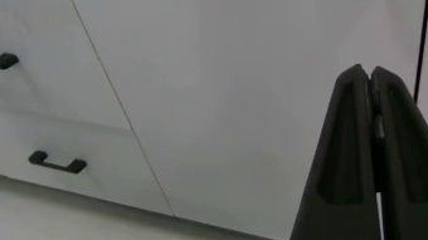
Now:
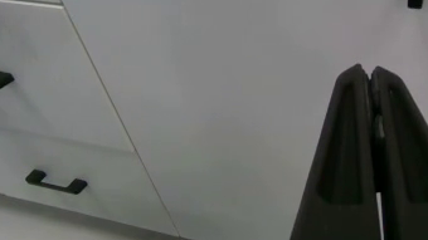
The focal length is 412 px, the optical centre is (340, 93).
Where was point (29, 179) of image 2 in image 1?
[31, 159]
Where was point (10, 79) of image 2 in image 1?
[15, 60]
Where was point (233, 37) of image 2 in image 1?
[221, 17]
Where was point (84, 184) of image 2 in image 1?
[84, 164]
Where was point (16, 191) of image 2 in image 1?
[18, 172]
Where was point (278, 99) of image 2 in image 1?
[263, 77]
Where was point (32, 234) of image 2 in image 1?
[33, 215]
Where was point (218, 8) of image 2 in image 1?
out of view
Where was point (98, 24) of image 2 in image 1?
[98, 6]
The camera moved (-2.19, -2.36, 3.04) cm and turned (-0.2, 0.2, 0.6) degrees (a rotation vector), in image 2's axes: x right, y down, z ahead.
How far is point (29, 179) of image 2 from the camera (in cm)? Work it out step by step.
Match in image 1: (31, 159)
Lens distortion: small
Without the rotation = (31, 159) rotated by (0.2, -0.2, -0.6) degrees = (30, 161)
Disparity in y = 161 − 179 = -18 px
Pixels from centre = 161 − 93 = 68 px
Depth = (focal length × move down − pixels from centre × move ahead) / disparity = (412 × (-2.36) − 68 × 3.04) / (-18) = (-972.32 − 206.72) / (-18) = -1179.04 / (-18) = 65.5 cm
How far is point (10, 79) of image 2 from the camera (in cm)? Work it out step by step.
Match in image 1: (15, 60)
Lens distortion: too large to triangulate
Depth ≈ 50.8 cm
